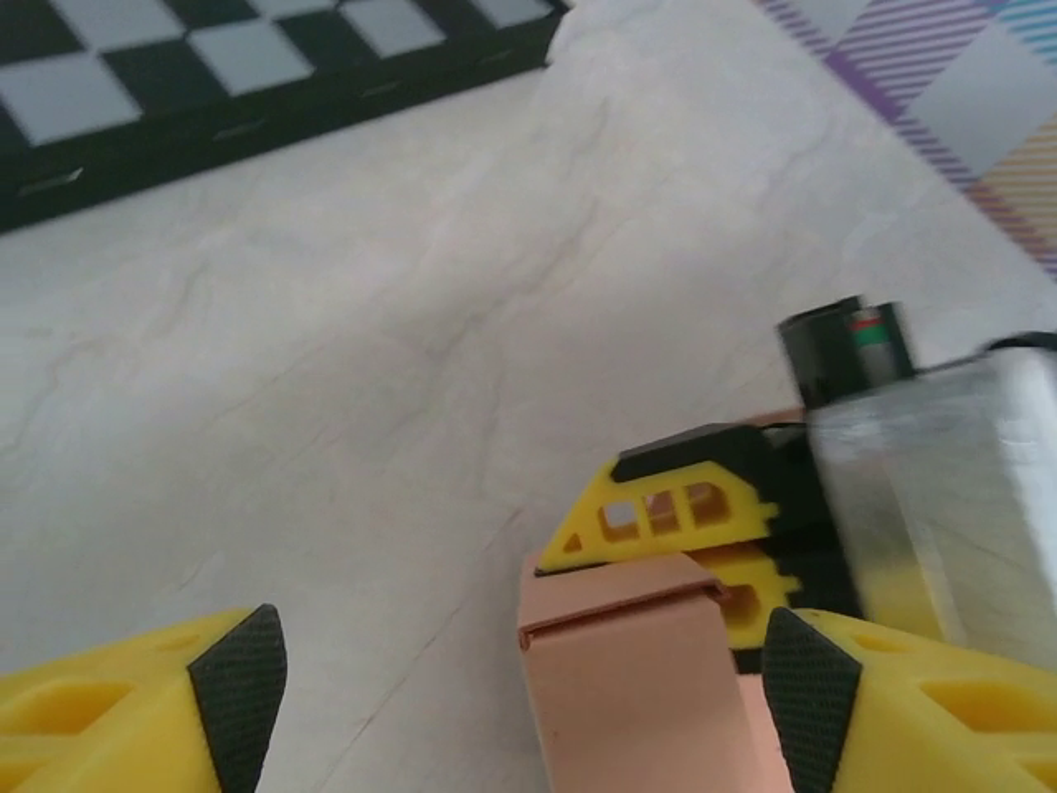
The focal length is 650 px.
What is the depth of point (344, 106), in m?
0.330
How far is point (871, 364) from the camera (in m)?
0.140
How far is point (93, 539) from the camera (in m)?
0.224
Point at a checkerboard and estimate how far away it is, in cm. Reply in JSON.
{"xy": [86, 65], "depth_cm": 26.4}
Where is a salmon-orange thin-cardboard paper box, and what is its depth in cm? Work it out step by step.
Pixel: (625, 656)
Opposite edges: (525, 678), (733, 673)
Size in pixels = √((733 - 525)² + (678 - 673)²) = 208 px
True size ≈ 4.1 cm
Depth = focal length × true size / size in pixels = 650 × 4.1 / 208 = 12.8 cm
